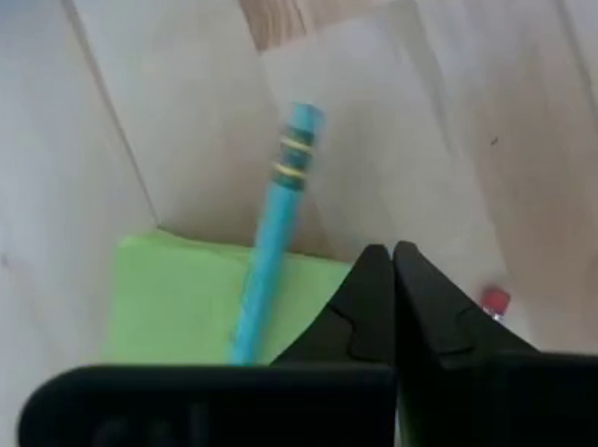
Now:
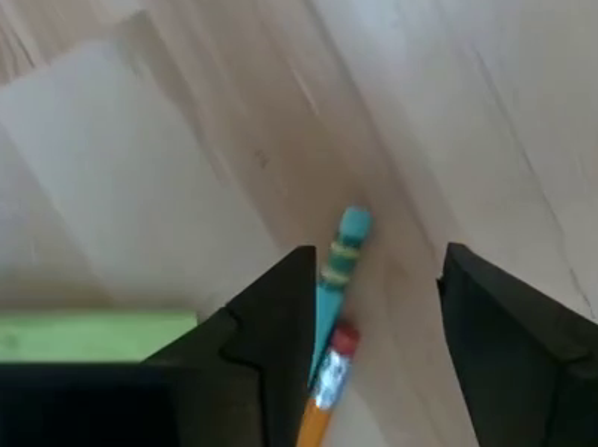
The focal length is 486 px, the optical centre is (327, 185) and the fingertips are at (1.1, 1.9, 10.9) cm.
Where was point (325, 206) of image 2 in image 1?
[543, 191]
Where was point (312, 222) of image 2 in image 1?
[527, 203]
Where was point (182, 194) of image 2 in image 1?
[414, 162]
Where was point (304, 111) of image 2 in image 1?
[538, 100]
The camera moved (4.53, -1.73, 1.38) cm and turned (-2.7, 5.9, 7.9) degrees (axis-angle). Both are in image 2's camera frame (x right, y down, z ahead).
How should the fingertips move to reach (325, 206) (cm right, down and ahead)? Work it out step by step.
Match in image 1: (543, 191)
Lens distortion: small
Corrected for the turn = (543, 191) rotated by (2.7, -5.9, -7.9) degrees = (483, 143)
Disparity in x = 483 - 325 = 158 px
Pixels from centre = 483 - 327 = 156 px
Depth = (focal length * move right - pixels from centre * move ahead) / disparity = (486 * 4.53 - 156 * 1.38) / 158 = (2201.58 - 215.28) / 158 = 1986.3 / 158 = 12.6 cm
Right of the camera = (x - centre x) * depth / focal length = (325 - 327) * 12.6 / 486 = -0.1 cm
Down from the camera = (y - centre y) * depth / focal length = (206 - 185) * 12.6 / 486 = 0.5 cm
Offset = (right, down, depth) - fingertips = (-0.1, 0.5, 12.6) - (1.1, 1.9, 10.9) = (-1.2, -1.4, 1.7) cm
Between the fingers? no
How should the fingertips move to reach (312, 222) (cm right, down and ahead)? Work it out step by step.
Match in image 1: (527, 203)
Lens distortion: small
Corrected for the turn = (527, 203) rotated by (2.7, -5.9, -7.9) degrees = (470, 157)
Disparity in x = 470 - 312 = 158 px
Pixels from centre = 470 - 327 = 143 px
Depth = (focal length * move right - pixels from centre * move ahead) / disparity = (486 * 4.53 - 143 * 1.38) / 158 = (2201.58 - 197.34) / 158 = 2004.24 / 158 = 12.7 cm
Right of the camera = (x - centre x) * depth / focal length = (312 - 327) * 12.7 / 486 = -0.4 cm
Down from the camera = (y - centre y) * depth / focal length = (222 - 185) * 12.7 / 486 = 1.0 cm
Offset = (right, down, depth) - fingertips = (-0.4, 1.0, 12.7) - (1.1, 1.9, 10.9) = (-1.5, -0.9, 1.8) cm
Between the fingers? no
